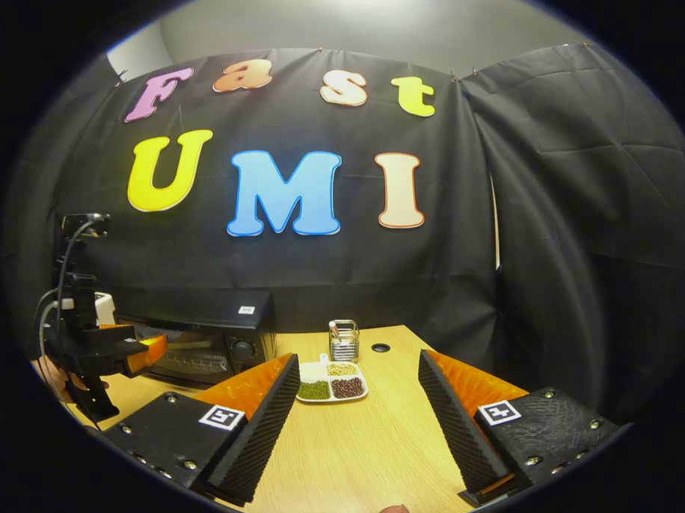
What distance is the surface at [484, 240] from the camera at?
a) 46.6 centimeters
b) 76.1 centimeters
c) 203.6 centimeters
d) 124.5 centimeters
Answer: b
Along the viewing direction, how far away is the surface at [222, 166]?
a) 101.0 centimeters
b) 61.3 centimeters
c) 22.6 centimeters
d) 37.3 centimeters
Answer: b
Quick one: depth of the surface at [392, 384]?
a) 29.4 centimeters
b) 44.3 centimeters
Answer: b
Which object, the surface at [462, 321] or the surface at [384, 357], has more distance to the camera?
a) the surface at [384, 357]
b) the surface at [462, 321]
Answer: b
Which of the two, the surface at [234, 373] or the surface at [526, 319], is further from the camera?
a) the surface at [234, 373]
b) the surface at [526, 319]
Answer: b
